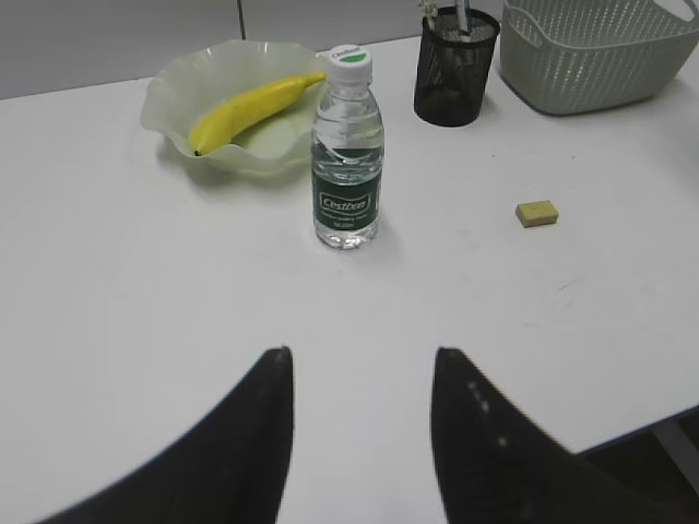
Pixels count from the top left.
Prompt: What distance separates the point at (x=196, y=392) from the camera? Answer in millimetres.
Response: Its depth is about 377 mm.

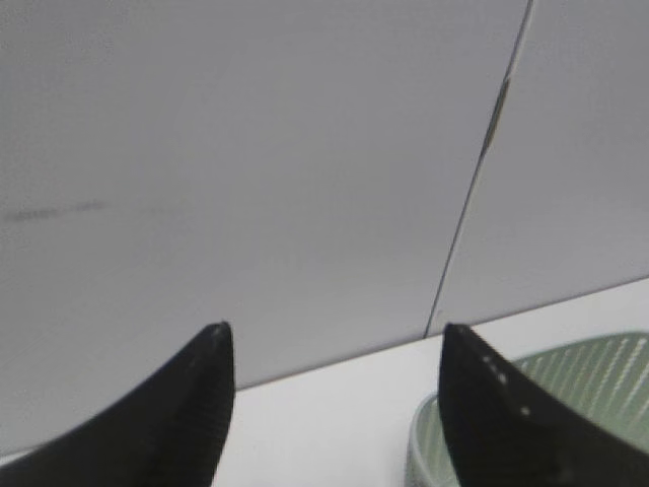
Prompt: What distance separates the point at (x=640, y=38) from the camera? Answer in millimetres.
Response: Its depth is about 326 mm.

